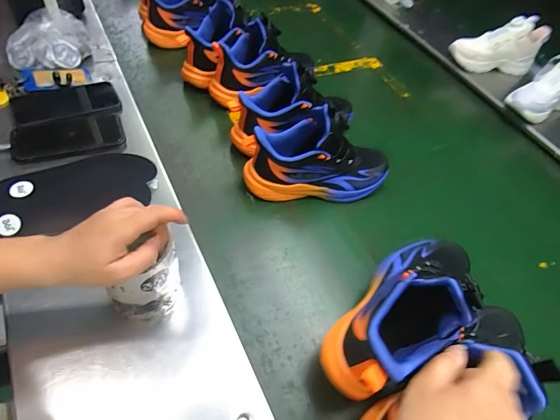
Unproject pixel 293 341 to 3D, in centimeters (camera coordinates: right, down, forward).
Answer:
(1.8, 17.3, 47.1)

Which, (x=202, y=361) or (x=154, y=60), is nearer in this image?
(x=202, y=361)

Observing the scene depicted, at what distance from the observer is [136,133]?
2.072ft

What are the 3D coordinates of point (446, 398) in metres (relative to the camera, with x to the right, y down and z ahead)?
(0.099, 0.112, 0.212)

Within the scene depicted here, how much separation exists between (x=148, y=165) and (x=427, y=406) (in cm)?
49.6

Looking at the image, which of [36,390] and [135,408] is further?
[135,408]

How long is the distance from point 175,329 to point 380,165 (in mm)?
444

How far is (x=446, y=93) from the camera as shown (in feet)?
3.172

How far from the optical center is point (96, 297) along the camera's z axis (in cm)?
44.4

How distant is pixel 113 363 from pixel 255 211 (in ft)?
1.061

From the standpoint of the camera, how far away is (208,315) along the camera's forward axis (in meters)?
0.590

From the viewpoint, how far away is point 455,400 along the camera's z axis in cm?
20.9

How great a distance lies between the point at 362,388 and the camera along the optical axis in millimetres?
368

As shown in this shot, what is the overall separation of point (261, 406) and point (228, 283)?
23.1 cm

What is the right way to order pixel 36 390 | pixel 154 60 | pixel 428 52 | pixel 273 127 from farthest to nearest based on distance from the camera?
pixel 428 52 > pixel 154 60 > pixel 273 127 > pixel 36 390

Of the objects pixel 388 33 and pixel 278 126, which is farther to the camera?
pixel 388 33

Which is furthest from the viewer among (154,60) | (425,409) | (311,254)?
(154,60)

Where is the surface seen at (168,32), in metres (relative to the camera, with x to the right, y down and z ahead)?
(-0.255, -0.404, 0.825)

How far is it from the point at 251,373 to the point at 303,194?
1.020ft

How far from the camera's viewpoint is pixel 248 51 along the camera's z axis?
0.769m

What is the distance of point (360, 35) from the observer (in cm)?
112.0

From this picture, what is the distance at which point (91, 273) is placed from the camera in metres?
0.307

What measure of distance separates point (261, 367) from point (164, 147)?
0.404 m
